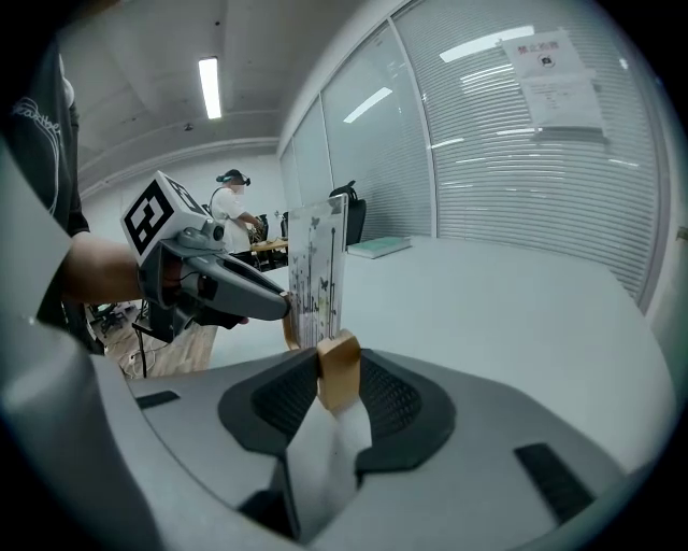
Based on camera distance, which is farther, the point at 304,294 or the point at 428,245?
the point at 428,245

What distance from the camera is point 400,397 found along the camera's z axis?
0.219 feet

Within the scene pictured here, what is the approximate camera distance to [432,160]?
708 mm

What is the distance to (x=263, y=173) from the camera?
3126mm

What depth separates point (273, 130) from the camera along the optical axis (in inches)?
104.21

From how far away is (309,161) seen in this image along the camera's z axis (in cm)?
197.3

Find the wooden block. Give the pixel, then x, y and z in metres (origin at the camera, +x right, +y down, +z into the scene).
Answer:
(338,368), at (-0.004, 0.071, 0.110)

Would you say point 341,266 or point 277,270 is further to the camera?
point 277,270

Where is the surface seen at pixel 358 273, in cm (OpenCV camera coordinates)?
(4.6, 0.5, 47.8)

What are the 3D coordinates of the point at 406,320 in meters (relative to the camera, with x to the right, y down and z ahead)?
(0.105, 0.079, 0.251)

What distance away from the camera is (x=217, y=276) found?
118 mm

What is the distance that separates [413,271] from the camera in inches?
16.93

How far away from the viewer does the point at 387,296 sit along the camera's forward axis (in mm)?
330

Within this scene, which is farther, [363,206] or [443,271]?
[363,206]

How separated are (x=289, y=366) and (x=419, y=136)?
115.4 centimetres

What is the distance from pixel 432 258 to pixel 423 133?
77.2cm

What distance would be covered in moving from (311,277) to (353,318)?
7.20 inches

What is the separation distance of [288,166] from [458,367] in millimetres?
3578
